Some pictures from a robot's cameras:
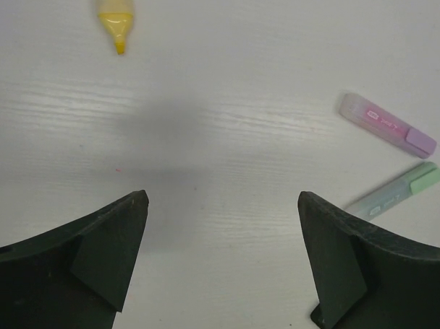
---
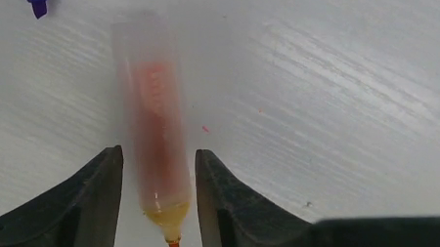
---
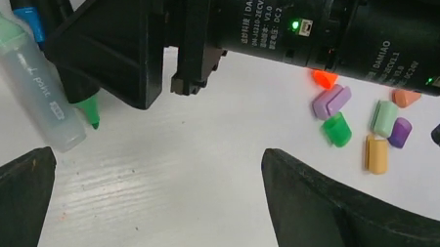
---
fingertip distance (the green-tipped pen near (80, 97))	11.9cm
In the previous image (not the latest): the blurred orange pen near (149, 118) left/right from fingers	0.4cm left
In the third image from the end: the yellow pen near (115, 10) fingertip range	14.9cm
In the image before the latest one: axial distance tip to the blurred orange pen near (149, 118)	2.0cm
